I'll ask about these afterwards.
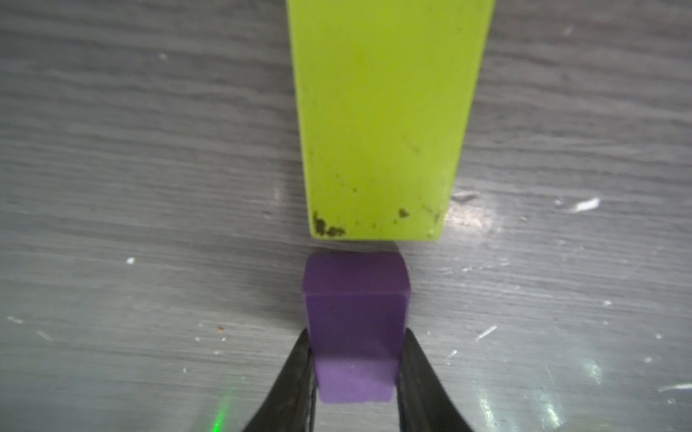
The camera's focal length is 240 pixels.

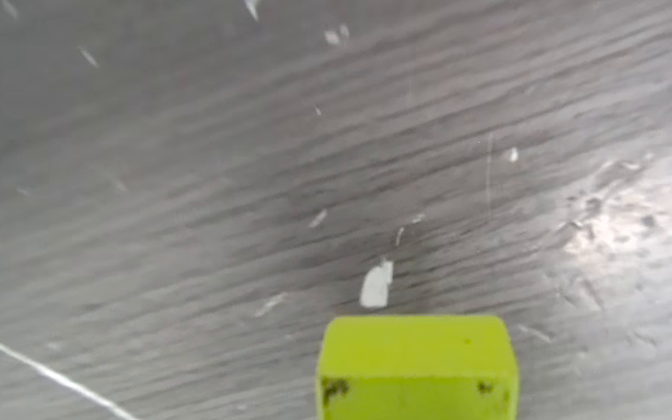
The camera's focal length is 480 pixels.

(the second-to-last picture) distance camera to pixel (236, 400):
0.13 meters
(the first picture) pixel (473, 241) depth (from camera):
0.07 meters
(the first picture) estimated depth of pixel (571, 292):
0.08 meters
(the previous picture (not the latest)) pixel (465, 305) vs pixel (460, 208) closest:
pixel (460, 208)
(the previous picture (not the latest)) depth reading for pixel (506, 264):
0.08 meters
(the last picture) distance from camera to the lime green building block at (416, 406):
0.07 meters
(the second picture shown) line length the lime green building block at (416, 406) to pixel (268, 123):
0.06 meters
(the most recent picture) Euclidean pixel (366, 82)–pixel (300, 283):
0.04 meters
